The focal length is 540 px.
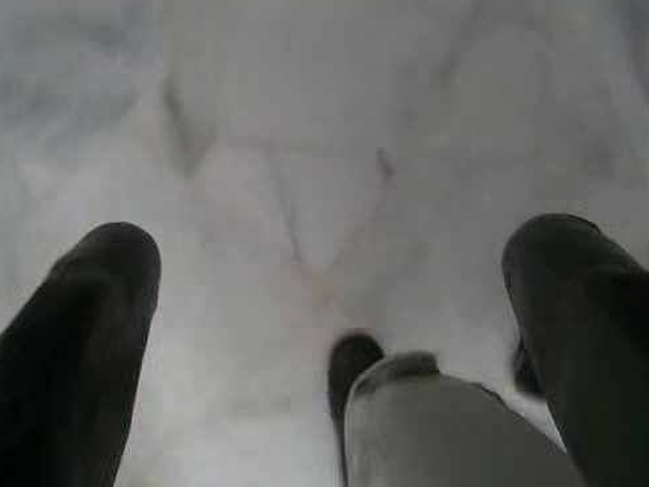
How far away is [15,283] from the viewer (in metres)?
0.58

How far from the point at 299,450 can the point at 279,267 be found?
8.33 inches

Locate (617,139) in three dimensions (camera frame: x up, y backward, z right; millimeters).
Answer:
(119, -624, 334)

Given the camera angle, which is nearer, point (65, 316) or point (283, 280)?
point (65, 316)

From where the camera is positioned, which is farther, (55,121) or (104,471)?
(55,121)

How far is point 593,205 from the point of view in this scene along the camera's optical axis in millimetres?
627

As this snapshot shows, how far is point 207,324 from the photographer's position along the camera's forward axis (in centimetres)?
61.1

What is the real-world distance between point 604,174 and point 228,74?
0.44 metres

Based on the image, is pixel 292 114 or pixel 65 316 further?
pixel 292 114

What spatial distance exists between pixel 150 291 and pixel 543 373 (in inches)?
2.70

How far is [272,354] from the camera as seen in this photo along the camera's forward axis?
618 mm

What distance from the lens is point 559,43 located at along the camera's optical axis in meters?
0.62

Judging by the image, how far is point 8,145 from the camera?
0.58 m

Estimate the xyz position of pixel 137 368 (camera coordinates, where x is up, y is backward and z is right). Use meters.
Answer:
(-0.020, -0.087, -0.031)

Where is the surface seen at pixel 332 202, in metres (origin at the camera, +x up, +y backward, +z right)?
(0.047, -0.615, 0.008)

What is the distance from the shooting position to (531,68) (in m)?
0.62

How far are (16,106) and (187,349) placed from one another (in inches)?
13.22

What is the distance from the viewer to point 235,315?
24.14 inches

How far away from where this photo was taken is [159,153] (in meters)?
0.59

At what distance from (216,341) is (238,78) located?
0.986 ft

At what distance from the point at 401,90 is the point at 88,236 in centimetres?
55.9
